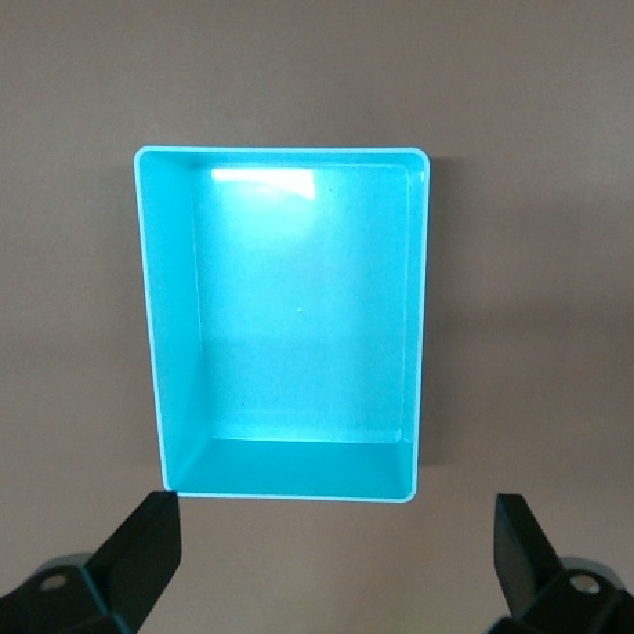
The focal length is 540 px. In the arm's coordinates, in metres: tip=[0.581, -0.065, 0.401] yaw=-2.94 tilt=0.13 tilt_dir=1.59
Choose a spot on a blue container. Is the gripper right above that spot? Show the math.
Blue container: pixel (285, 253)
Spot straight below the gripper: (369, 298)
Offset right in the picture: about -0.086 m
Offset up in the picture: about 0.049 m
Picture right, in the arm's axes = (cos(yaw), sin(yaw)) = (cos(-2.94), sin(-2.94)) = (-0.980, -0.200)
Picture up, in the arm's axes = (-sin(yaw), cos(yaw)) = (0.200, -0.980)
Move = offset right * picture right + offset up * picture up = -0.086 * (-0.980, -0.200) + 0.049 * (0.200, -0.980) = (0.094, -0.031) m
New position = tip + move = (0.581, -0.065) + (0.094, -0.031) = (0.675, -0.096) m
Distance to move = sqrt(0.094^2 + (-0.031)^2) = 0.099 m
Lined up (within 0.02 m)? 0.099 >= 0.02, so no
